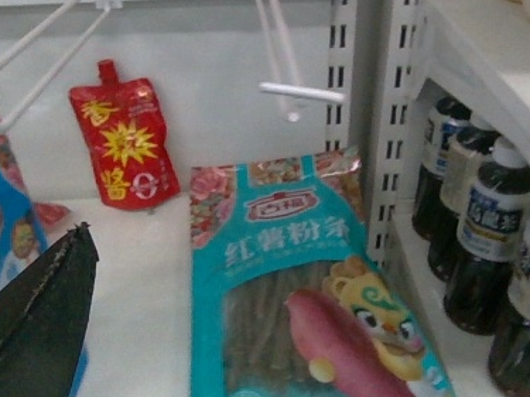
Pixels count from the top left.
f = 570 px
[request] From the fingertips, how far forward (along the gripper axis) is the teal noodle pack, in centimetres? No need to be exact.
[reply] 24 centimetres.
